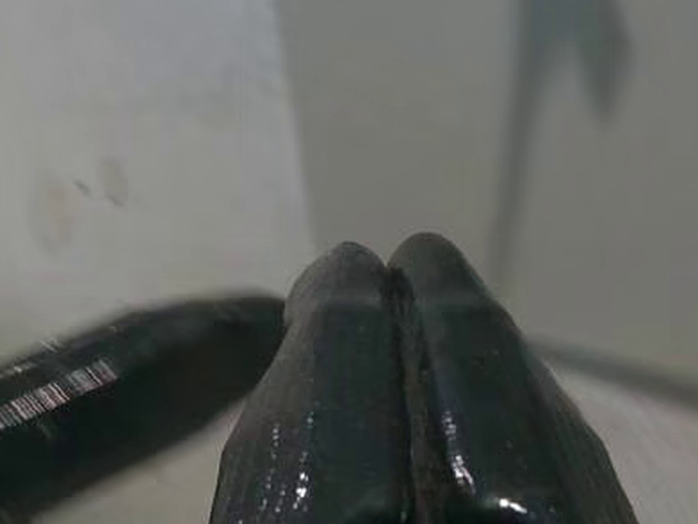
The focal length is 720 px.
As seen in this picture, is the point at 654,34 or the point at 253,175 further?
the point at 253,175

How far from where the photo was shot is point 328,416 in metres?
0.063

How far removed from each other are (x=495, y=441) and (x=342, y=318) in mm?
20

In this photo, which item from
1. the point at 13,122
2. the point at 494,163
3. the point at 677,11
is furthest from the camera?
the point at 13,122

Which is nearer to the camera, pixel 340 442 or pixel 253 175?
pixel 340 442

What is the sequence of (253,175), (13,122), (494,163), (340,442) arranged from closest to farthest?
(340,442) → (494,163) → (253,175) → (13,122)

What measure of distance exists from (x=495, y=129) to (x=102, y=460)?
11.4cm

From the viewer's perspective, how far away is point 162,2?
0.896ft

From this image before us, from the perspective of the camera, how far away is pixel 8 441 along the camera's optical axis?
0.123 m

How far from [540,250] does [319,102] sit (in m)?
0.085

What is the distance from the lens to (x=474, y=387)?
0.215ft

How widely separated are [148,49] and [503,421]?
0.268m

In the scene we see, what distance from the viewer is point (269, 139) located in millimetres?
252

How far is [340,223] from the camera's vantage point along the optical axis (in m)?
0.236

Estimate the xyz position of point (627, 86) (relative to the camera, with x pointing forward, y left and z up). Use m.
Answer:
(0.148, -0.057, 0.036)

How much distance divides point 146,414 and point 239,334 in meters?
0.024

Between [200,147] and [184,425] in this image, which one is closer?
[184,425]

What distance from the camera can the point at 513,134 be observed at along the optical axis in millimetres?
173

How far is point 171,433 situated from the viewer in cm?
13.5

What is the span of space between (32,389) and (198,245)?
194 mm

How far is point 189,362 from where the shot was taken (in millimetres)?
138

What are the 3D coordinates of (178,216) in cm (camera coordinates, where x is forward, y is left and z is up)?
(32.1, 7.6, 2.0)

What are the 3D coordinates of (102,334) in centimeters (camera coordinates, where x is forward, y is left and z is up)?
(13.4, 4.6, -1.3)
